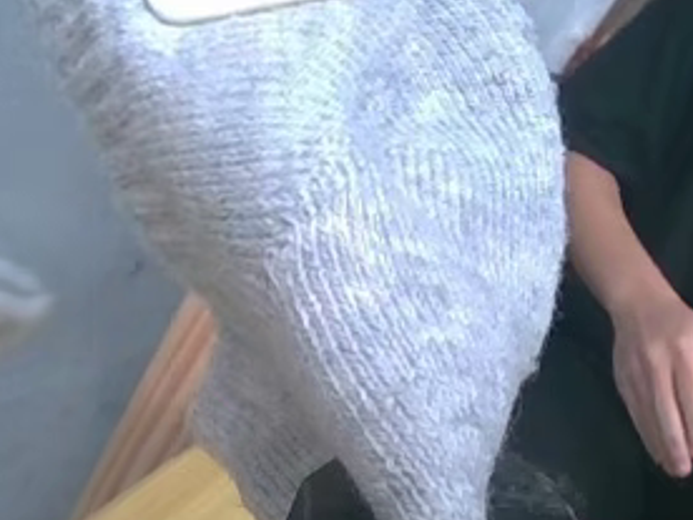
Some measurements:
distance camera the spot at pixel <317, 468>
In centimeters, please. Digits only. 8.2
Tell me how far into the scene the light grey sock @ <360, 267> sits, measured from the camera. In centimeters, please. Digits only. 7.7
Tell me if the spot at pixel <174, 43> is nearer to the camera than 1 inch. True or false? false
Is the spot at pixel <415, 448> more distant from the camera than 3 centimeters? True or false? true
